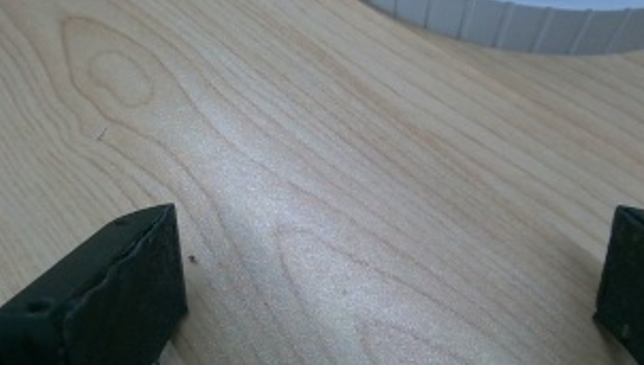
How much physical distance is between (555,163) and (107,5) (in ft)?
0.449

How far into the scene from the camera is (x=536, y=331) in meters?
0.091

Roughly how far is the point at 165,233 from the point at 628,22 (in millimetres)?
125

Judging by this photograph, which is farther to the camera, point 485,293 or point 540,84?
point 540,84

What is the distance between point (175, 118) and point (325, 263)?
0.184 feet

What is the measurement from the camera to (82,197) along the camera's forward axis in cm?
11.3

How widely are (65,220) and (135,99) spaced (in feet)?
0.120

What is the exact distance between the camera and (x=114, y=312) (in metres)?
0.064

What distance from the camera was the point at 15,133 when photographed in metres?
0.124

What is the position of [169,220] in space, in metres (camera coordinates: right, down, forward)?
(-0.026, 0.007, 0.082)

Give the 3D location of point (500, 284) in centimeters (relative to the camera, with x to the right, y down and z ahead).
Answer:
(3.8, 2.2, 9.6)

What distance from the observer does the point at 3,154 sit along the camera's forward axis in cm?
12.1

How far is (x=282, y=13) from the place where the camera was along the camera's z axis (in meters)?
0.141

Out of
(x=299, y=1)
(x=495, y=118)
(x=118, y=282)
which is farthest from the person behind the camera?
(x=299, y=1)

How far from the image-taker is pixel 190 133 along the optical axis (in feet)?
0.396

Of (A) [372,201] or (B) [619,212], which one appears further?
(A) [372,201]

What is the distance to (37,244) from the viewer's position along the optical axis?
4.24 inches

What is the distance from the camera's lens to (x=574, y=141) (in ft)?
0.370

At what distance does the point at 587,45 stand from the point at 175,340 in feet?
0.418

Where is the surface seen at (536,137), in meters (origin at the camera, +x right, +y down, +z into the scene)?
(0.054, -0.011, 0.114)

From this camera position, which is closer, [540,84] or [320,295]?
[320,295]

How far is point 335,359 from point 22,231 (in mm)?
77

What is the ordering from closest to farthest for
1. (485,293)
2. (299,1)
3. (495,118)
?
(485,293), (495,118), (299,1)
